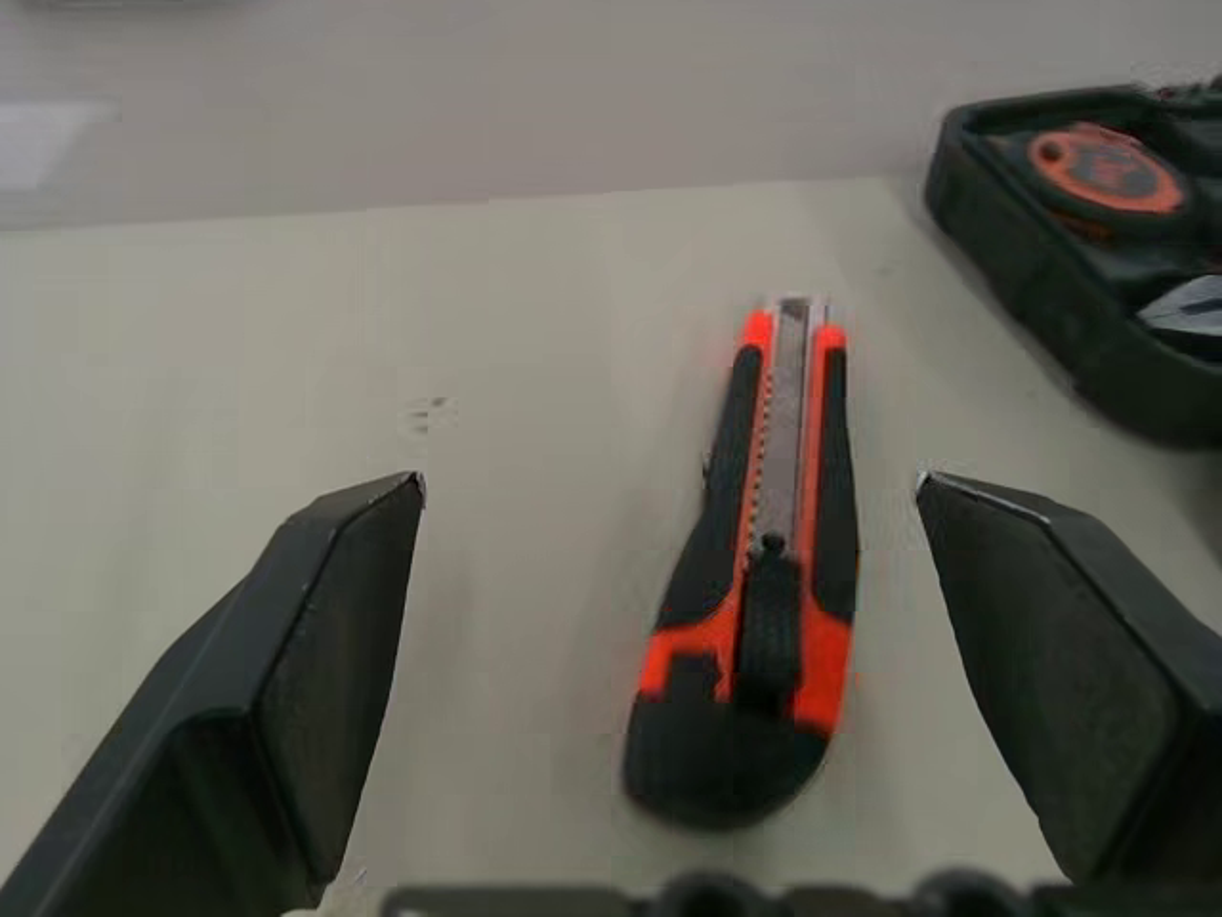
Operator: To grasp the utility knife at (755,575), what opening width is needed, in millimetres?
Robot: Roughly 36 millimetres
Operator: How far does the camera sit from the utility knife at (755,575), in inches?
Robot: Roughly 6.0 inches
